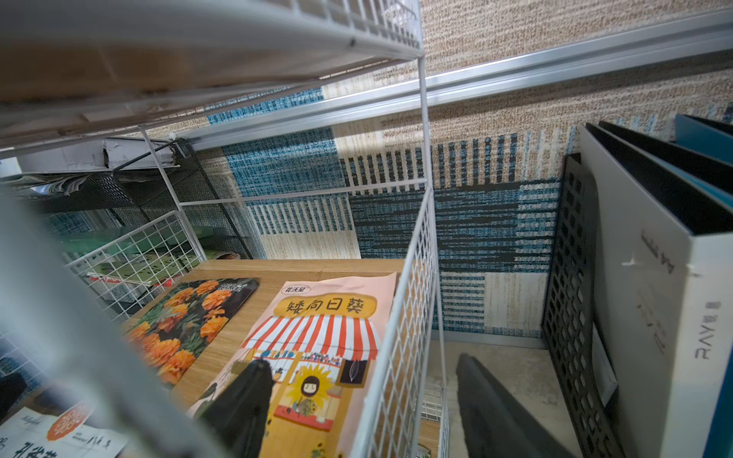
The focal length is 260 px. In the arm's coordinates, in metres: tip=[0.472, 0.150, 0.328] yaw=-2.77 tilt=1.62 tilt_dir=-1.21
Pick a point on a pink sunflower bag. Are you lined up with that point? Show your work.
Pink sunflower bag: at (325, 336)
Going straight down, the gripper lands at: (384, 455)
Gap right in the picture ≈ -0.036 m
Gap up in the picture ≈ 0.069 m
Picture right, in the arm's axes = (cos(yaw), sin(yaw)) = (cos(-2.77), sin(-2.77)) = (-0.932, -0.363)
Picture up, in the arm's axes = (-sin(yaw), cos(yaw)) = (0.363, -0.932)
Move = gap right × picture right + gap up × picture up = -0.036 × (-0.932, -0.363) + 0.069 × (0.363, -0.932) = (0.059, -0.051) m
Goal = tip + move = (0.472, 0.150) + (0.059, -0.051) = (0.531, 0.099) m
Length of the move = √(0.059² + (-0.051)²) = 0.078 m
Lined up (within 0.02 m)? 0.078 ≥ 0.02, so no
